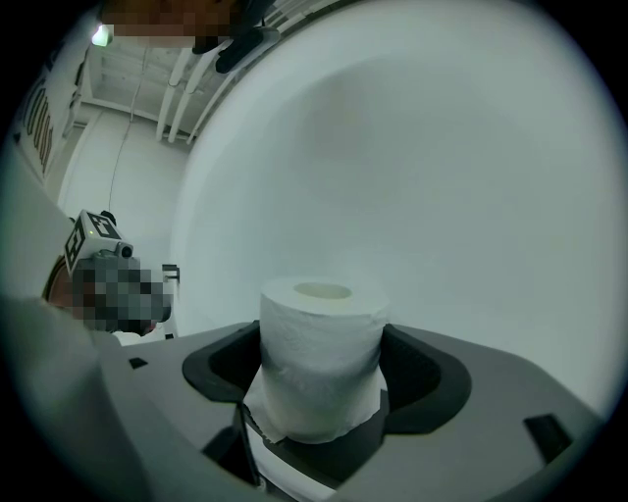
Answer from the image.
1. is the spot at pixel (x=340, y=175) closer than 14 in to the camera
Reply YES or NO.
YES
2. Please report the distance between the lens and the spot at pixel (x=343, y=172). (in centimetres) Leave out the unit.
15.9
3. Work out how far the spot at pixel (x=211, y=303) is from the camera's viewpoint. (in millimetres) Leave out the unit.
348
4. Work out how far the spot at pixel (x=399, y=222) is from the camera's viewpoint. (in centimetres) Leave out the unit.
12.3
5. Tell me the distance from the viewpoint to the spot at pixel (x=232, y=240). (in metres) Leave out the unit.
0.293
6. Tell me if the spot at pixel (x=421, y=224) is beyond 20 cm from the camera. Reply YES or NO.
NO
